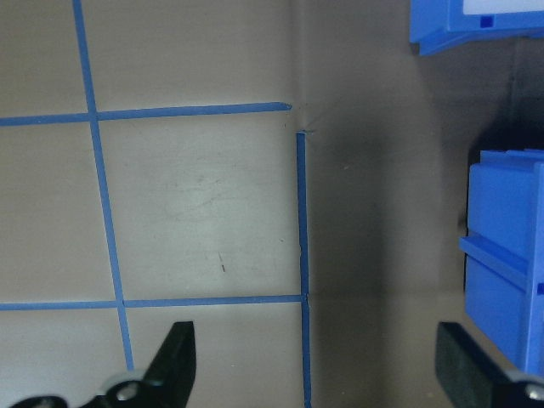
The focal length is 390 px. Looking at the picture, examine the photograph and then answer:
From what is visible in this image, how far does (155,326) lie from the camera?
1.700ft

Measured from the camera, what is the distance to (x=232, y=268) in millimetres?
495

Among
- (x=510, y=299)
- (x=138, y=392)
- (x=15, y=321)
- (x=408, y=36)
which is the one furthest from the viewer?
(x=15, y=321)

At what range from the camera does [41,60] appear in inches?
17.54

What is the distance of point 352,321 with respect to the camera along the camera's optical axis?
50.6cm

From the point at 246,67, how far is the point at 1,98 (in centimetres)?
28.9

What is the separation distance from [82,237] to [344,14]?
406 mm

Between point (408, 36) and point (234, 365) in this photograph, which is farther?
point (234, 365)

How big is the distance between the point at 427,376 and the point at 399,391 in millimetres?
43

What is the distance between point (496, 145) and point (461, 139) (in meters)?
0.041

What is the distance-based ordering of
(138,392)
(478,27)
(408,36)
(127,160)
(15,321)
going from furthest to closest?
(15,321), (127,160), (408,36), (478,27), (138,392)

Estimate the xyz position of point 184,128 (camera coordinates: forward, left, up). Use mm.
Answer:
(457, 106, 88)

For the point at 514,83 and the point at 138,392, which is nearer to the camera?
the point at 138,392

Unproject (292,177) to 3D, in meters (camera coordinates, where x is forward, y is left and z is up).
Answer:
(0.466, -0.020, 0.032)

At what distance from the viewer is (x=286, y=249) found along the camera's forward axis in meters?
0.487

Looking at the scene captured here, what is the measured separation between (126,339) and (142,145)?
0.261 metres

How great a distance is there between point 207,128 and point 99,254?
8.40 inches

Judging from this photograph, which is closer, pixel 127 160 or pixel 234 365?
pixel 127 160

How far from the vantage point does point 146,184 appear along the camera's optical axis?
0.475 m

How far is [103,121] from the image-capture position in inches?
18.07

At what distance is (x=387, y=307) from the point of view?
499 mm

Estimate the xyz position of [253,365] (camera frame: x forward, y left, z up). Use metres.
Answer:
(0.525, 0.029, -0.215)

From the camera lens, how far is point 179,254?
1.619ft
